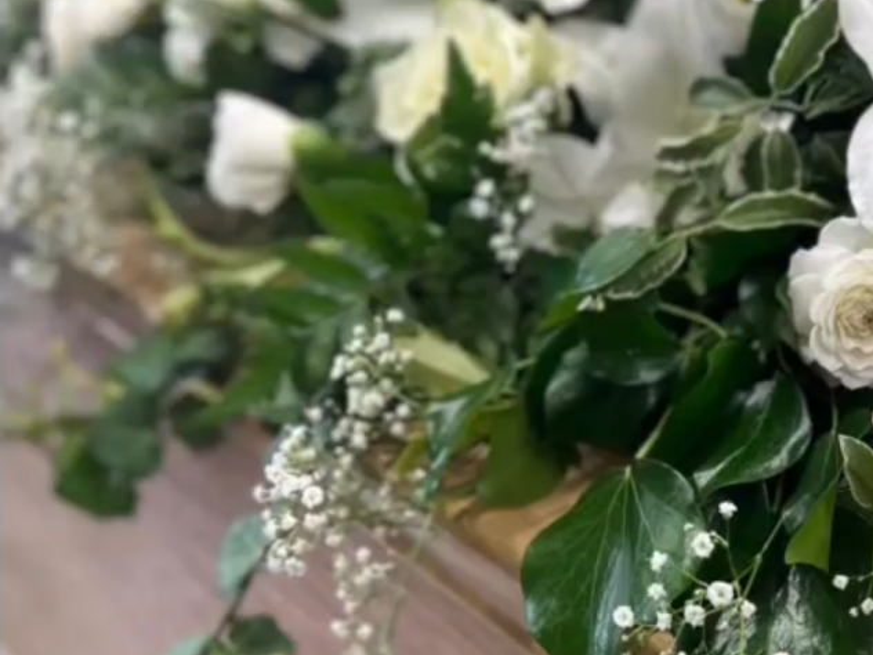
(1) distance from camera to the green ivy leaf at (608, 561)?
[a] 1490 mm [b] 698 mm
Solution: [b] 698 mm
